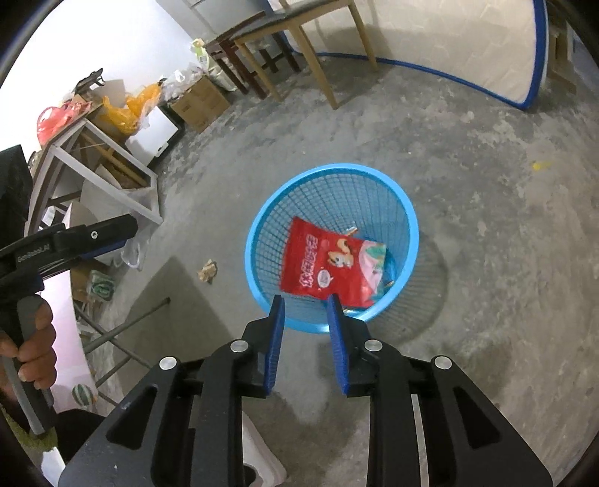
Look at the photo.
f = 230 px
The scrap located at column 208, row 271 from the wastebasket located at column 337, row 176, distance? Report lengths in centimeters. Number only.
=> 50.3
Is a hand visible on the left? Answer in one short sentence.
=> Yes, a hand is gripping a black device on the left.
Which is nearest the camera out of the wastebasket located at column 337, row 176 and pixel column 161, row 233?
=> wastebasket located at column 337, row 176
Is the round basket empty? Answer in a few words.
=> No, it isn't empty.
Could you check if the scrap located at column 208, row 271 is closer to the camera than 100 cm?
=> yes
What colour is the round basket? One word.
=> Blue
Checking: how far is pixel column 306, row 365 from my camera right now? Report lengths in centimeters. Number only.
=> 46.0
